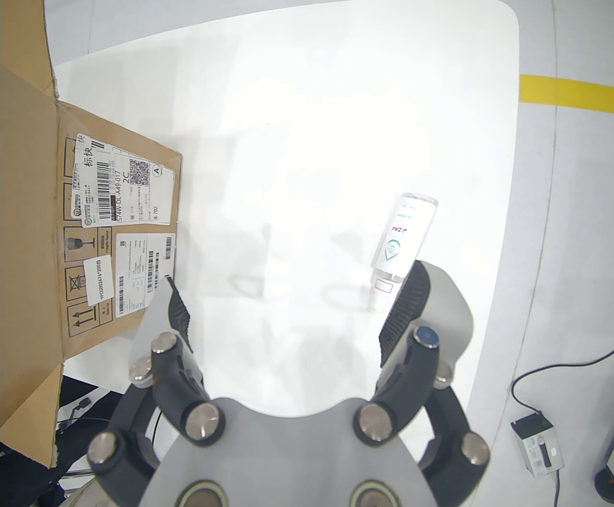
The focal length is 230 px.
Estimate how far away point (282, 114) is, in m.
0.293
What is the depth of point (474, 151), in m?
0.255
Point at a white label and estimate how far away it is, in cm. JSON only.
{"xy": [144, 258], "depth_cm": 29.0}
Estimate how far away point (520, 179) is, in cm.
75.3
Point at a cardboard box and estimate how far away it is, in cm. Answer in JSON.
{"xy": [43, 300], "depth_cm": 18.4}
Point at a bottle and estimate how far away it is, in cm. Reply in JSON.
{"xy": [404, 236], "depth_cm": 24.7}
